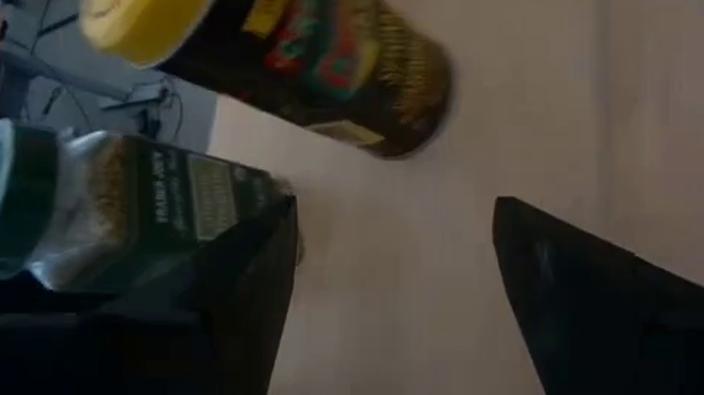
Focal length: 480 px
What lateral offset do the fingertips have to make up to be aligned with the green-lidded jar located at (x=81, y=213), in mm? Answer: 87 mm left
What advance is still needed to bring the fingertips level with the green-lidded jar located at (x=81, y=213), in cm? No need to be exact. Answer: Approximately 2 cm
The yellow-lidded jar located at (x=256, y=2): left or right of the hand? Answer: Left
